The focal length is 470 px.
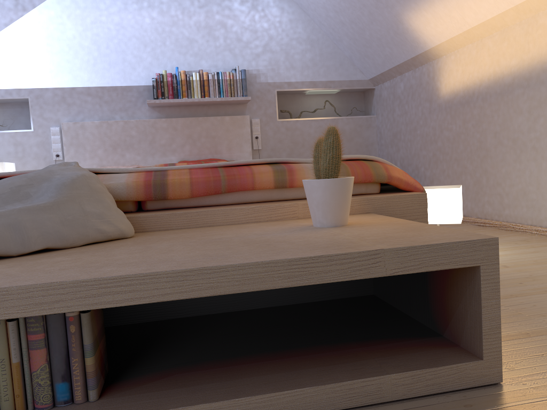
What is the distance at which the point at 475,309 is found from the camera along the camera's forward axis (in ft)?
3.21

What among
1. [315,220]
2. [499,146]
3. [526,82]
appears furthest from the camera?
[499,146]

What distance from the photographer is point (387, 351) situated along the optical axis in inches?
41.0

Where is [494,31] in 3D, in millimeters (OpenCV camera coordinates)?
(1381, -1085, 2955)

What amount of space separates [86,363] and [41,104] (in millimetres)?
3849

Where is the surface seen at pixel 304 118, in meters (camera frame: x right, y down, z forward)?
(0.33, -0.90, 4.93)

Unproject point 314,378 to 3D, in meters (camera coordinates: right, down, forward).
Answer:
(0.08, 0.34, 0.93)

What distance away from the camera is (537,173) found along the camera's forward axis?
107 inches

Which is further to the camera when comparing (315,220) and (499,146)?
(499,146)

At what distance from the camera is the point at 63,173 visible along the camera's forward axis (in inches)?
53.1

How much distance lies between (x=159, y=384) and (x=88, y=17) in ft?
13.3

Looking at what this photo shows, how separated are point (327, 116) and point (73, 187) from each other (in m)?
3.97

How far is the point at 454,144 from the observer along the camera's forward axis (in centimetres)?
349

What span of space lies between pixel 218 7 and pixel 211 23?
0.54 ft

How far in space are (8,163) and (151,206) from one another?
276 cm

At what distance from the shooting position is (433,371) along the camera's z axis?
0.94 m

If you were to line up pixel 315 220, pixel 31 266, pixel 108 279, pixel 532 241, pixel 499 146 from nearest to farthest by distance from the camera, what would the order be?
pixel 108 279 → pixel 31 266 → pixel 315 220 → pixel 532 241 → pixel 499 146

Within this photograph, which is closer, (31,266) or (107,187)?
(31,266)

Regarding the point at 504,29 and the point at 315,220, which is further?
the point at 504,29

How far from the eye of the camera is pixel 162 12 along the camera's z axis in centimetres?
430

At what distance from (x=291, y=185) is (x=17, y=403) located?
3.32 ft

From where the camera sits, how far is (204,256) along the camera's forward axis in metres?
0.95

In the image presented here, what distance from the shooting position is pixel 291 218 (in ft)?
5.02
